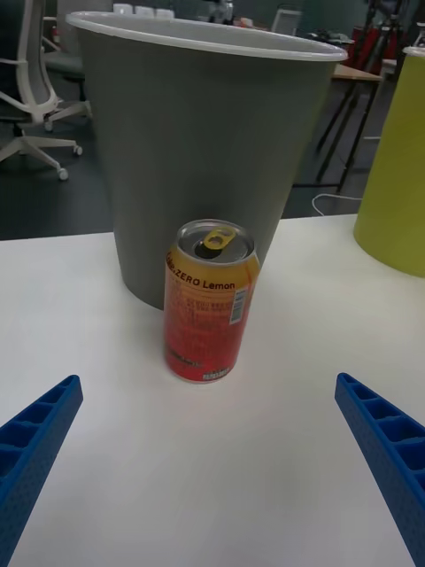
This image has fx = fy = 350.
1. The can: how long? Say it as you would aloud.
Thirteen centimetres.
2. Looking at the can, how wide is it? Say it as you would aloud.
Six centimetres.
3. Tell me the distance from the viewpoint to the can. Say it as you would aloud.
Twenty-three centimetres.
